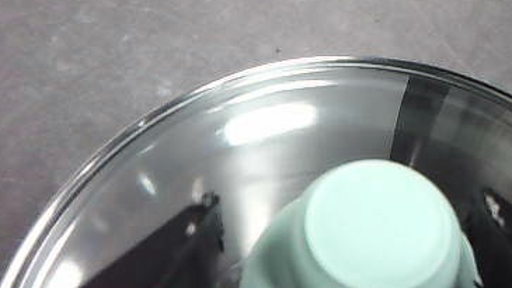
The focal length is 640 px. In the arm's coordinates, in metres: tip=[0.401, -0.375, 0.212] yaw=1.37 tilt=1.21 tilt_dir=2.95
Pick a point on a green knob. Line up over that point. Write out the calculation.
Green knob: at (358, 246)
Where the gripper would land: (353, 211)
Offset right in the picture ≈ 0.001 m
Offset up in the picture ≈ -0.015 m
Picture right, in the arm's axes = (cos(yaw), sin(yaw)) = (cos(1.37), sin(1.37)) = (0.199, 0.980)
Picture up, in the arm's axes = (-sin(yaw), cos(yaw)) = (-0.980, 0.199)
Move = offset right × picture right + offset up × picture up = 0.001 × (0.199, 0.980) + (-0.015) × (-0.980, 0.199) = (0.015, -0.002) m
New position = tip + move = (0.401, -0.375) + (0.015, -0.002) = (0.416, -0.377) m
Length of the move = √(0.015² + (-0.002)²) = 0.015 m
Lined up before the move (within 0.02 m)? 0.015 < 0.02, so yes
